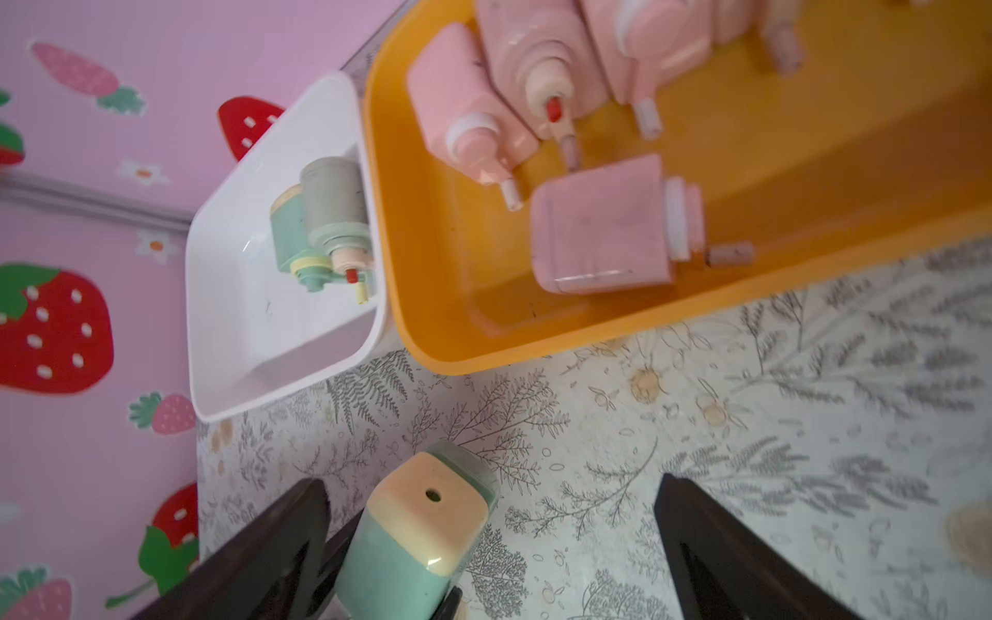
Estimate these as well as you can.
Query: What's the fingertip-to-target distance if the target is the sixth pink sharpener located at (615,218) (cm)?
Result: 11.9 cm.
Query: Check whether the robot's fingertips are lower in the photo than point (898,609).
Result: No.
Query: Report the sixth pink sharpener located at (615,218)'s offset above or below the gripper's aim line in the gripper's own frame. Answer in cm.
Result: Up by 5.0 cm.
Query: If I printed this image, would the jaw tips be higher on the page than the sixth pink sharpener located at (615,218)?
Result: No.
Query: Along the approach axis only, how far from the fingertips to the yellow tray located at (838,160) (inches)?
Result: 5.0 in.
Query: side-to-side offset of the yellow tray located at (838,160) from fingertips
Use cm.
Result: Right by 17.7 cm.
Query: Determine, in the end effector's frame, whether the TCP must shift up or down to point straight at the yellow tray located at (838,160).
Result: Up.
